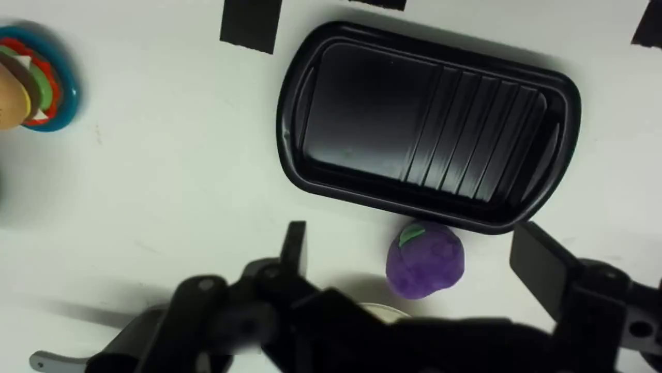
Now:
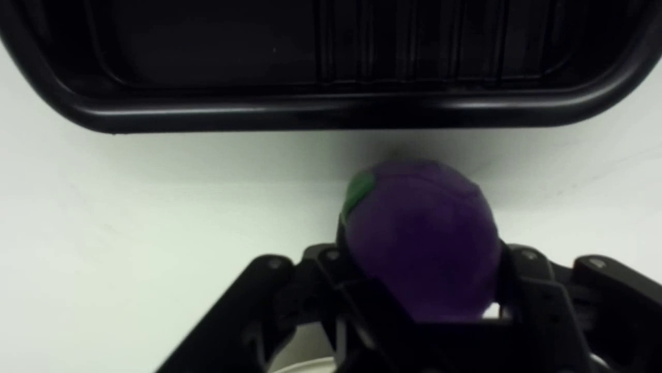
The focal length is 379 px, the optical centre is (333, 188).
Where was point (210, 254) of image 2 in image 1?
[316, 244]
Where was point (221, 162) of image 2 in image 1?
[337, 206]
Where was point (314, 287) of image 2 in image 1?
on the gripper
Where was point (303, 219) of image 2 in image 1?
[366, 240]
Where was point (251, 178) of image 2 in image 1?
[348, 216]
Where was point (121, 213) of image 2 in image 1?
[280, 216]
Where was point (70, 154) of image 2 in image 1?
[266, 185]
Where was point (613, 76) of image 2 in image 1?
[507, 222]
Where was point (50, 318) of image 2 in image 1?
[219, 255]
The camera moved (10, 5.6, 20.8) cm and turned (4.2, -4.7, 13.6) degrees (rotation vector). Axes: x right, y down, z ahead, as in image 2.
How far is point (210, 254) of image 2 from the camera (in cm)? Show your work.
Match in image 1: (316, 244)
Lens distortion: small
Without the rotation = (316, 244) rotated by (-4.2, 4.7, -13.6) degrees = (364, 271)
Shift in x = 364 - 210 = 154 px
Pixels from centre = 364 - 333 = 31 px
Depth = (focal length × move right - pixels from centre × move ahead) / shift = (379 × 10 - 31 × 20.8) / 154 = (3790 - 644.8) / 154 = 3145.2 / 154 = 20.4 cm
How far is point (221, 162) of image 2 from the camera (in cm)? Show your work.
Match in image 1: (337, 206)
Lens distortion: small
Without the rotation = (337, 206) rotated by (-4.2, 4.7, -13.6) degrees = (376, 229)
Shift in x = 376 - 221 = 155 px
Pixels from centre = 376 - 333 = 43 px
Depth = (focal length × move right - pixels from centre × move ahead) / shift = (379 × 10 - 43 × 20.8) / 155 = (3790 - 894.4) / 155 = 2895.6 / 155 = 18.7 cm
